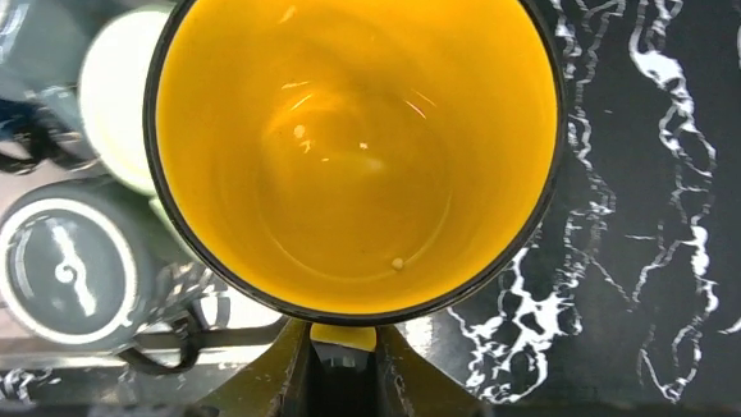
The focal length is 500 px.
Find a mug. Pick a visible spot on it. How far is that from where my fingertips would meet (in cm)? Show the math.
Where the fingertips would meet: pixel (342, 321), depth ~ 14.9 cm
Mug: pixel (356, 100), depth ~ 16.4 cm
Forward = object depth - fingertip depth = 16.4 - 14.9 = 1.5 cm
Right of the fingertips ~ 0.4 cm
Down from the fingertips ~ -7.0 cm
Distance = sqrt(forward**2 + right**2 + down**2) = sqrt(1.5**2 + 0.4**2 + (-7.0)**2) = 7.2 cm
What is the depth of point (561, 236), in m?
0.295
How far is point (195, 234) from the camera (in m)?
0.110
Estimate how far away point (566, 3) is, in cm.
27.1
